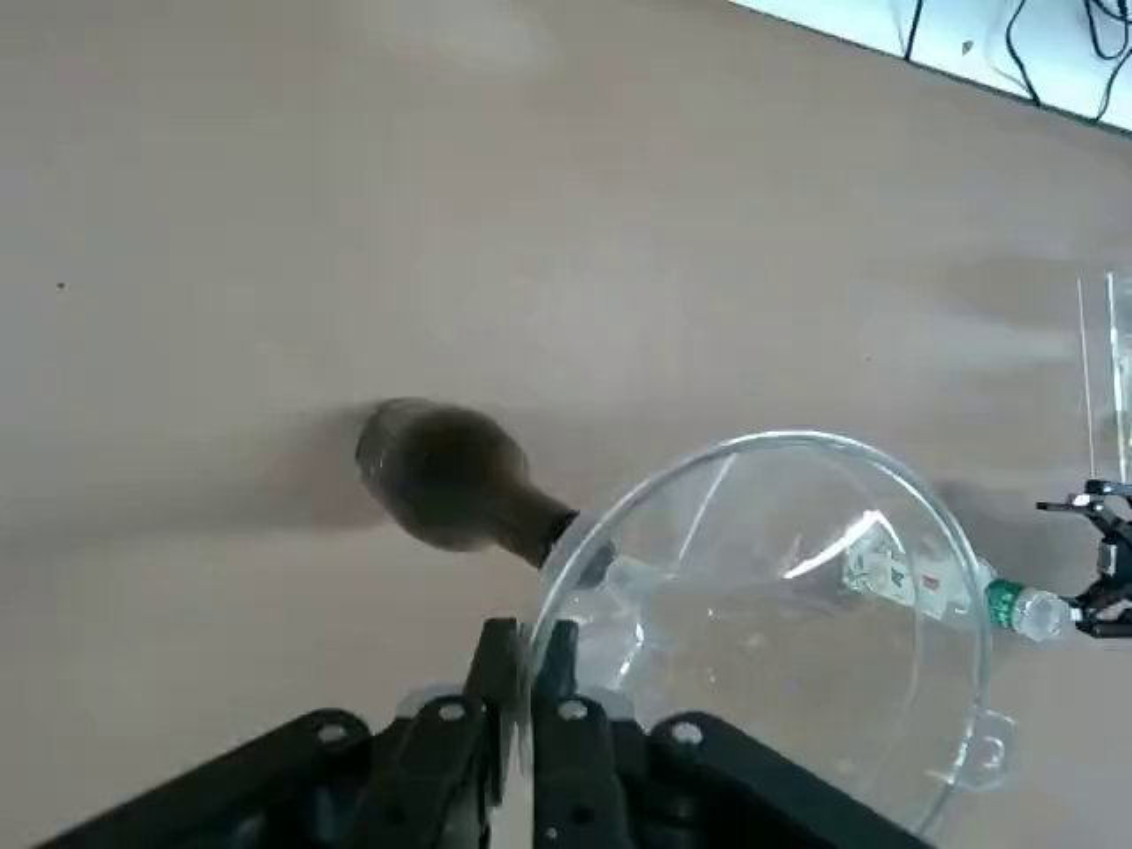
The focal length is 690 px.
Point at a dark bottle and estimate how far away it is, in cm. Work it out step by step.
Location: (446, 469)
Endpoints: (422, 539), (500, 428)
Apparent size = sqrt((500 - 422)^2 + (539 - 428)^2) = 136 px
True size ≈ 7.5 cm
Depth = focal length * true size / apparent size = 690 * 7.5 / 136 = 38.1 cm
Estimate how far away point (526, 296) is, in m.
0.549
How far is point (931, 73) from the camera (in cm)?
70.9
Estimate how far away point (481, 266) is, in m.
0.531
